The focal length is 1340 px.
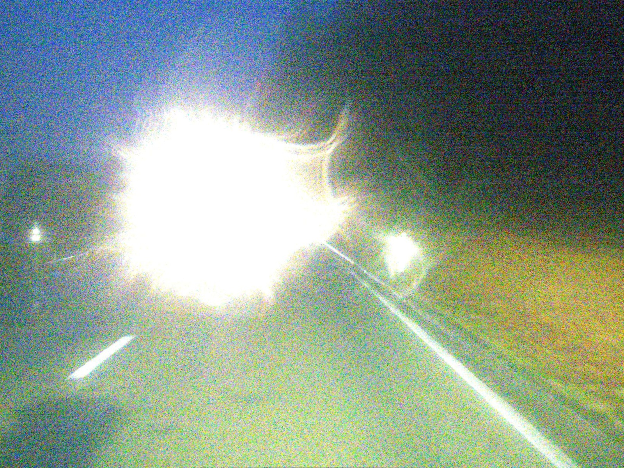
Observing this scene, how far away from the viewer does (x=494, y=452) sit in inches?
340

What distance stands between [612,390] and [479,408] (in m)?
1.22

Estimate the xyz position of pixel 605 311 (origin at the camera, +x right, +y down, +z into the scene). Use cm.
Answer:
(332, 87, 1511)

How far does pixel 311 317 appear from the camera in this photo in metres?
19.0

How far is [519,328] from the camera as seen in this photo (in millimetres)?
16117

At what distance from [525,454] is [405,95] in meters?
51.0

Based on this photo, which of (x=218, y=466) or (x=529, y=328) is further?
(x=529, y=328)

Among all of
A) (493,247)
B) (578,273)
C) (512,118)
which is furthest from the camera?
(512,118)

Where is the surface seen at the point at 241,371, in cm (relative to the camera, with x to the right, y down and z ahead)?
(-66, 129, 1265)

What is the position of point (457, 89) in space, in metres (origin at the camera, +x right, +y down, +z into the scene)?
(5.13, -5.07, 47.18)

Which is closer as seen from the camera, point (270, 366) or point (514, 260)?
point (270, 366)

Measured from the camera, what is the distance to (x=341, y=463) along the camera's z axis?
27.2ft

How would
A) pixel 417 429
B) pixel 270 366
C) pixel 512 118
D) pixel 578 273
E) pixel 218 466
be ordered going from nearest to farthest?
pixel 218 466, pixel 417 429, pixel 270 366, pixel 578 273, pixel 512 118

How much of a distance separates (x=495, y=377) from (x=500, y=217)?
1982 centimetres

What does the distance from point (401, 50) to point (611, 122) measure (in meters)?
18.3

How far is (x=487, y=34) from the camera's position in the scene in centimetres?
3790

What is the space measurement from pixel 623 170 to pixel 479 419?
622 inches

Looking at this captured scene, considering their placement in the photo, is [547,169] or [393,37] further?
[393,37]

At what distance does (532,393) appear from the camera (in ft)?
36.6

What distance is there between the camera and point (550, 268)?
20324 mm

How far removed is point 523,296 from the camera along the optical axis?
1964 cm

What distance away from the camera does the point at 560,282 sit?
18726 mm

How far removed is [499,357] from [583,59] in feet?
53.3
